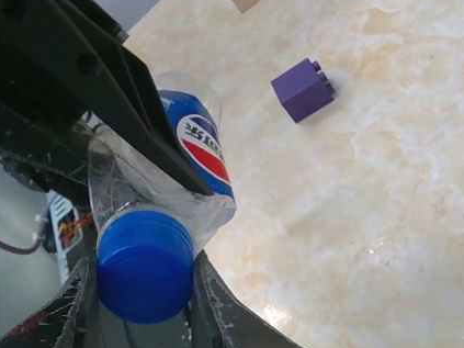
Q: Which of the purple cube @ (304, 89) or the bottle @ (158, 221) would a wiper moving upward from the image's bottom border reach sooner?
A: The bottle.
Q: With a gradient filter shading the upper part of the frame, which of the bottle @ (158, 221) or the purple cube @ (304, 89) receives heavier shading?
A: The purple cube.
Q: In image terms, which way, right or left, should the gripper shift to go from the bottle @ (158, 221) over to the purple cube @ (304, 89)?
A: Right.
Q: Is a small leftward camera yaw a good way to centre the bottle @ (158, 221)?
A: Yes.
